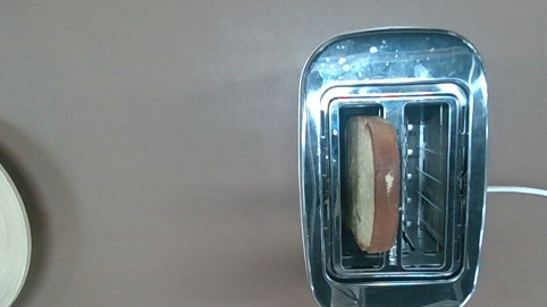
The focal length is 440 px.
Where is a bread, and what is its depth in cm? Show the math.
Position in the image: (372, 150)
Endpoints: (370, 252), (374, 117)
Apparent size = √((374 - 370)² + (252 - 117)²) = 135 px
Real size ≈ 10.1 cm
Distance from the camera = focal length · real size / apparent size = 440 · 10.1 / 135 = 32.9 cm
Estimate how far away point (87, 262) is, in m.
0.587
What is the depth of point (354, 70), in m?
0.345
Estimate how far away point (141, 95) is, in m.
0.538
